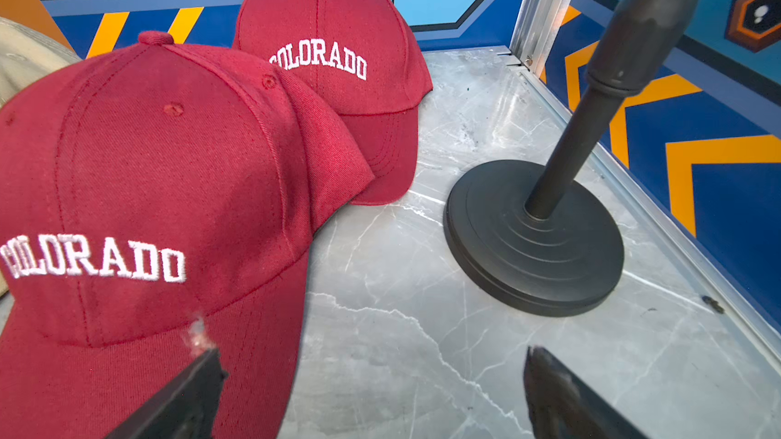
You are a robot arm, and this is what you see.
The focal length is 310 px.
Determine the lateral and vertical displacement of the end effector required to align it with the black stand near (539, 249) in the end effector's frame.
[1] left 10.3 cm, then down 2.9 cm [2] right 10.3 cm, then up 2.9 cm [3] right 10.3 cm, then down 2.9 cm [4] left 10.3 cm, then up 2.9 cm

[3]

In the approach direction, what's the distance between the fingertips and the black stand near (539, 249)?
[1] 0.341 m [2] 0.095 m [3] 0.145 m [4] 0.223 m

[2]

